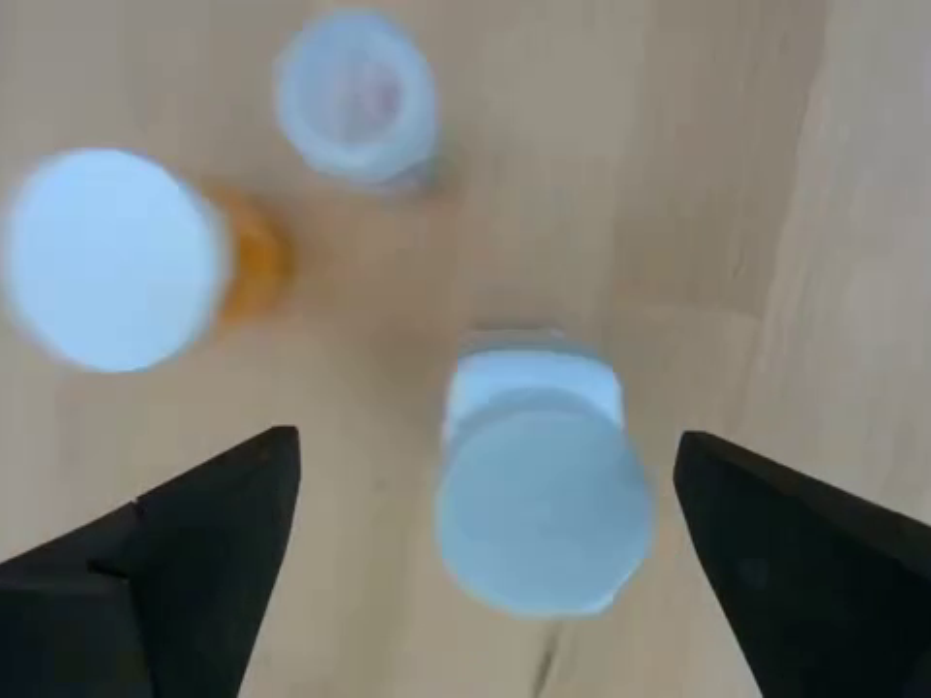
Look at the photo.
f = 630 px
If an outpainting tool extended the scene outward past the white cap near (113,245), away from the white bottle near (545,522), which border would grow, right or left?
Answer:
left
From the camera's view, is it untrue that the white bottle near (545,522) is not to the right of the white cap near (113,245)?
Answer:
yes
